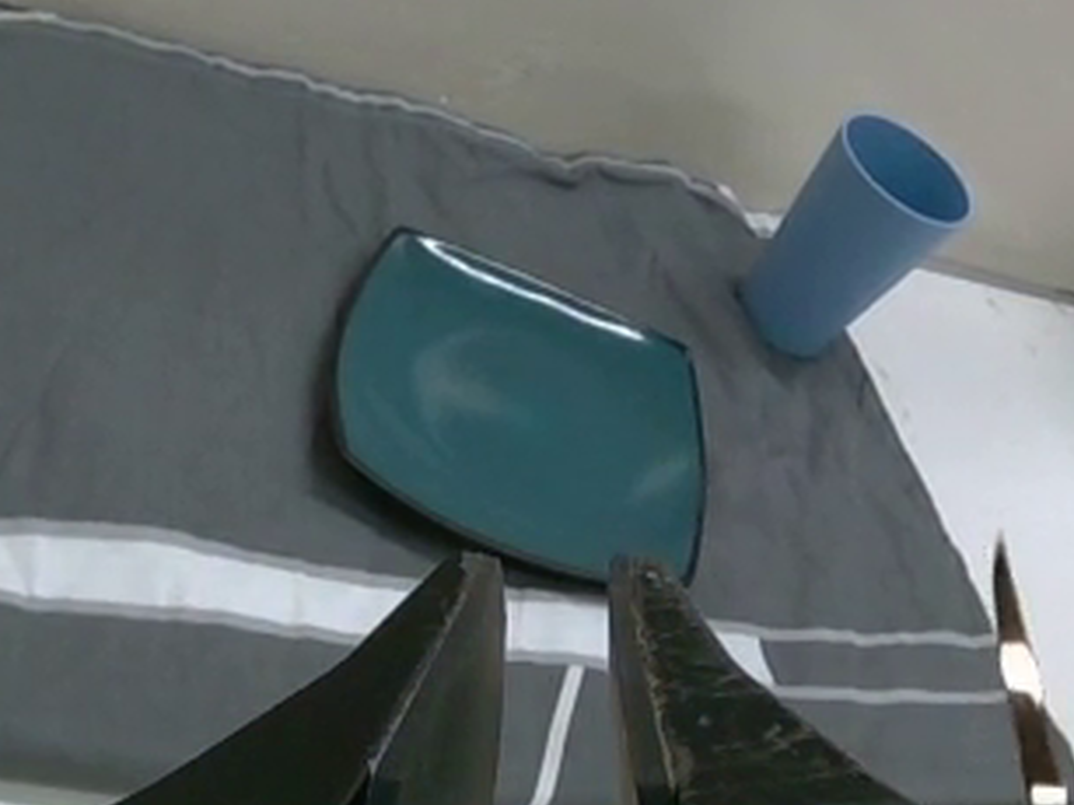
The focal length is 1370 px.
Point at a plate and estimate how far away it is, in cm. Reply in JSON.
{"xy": [516, 411], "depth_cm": 63.2}
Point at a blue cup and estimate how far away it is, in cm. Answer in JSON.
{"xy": [883, 197], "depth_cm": 70.9}
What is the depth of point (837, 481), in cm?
73.1
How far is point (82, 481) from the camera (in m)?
0.507
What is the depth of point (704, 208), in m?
0.826
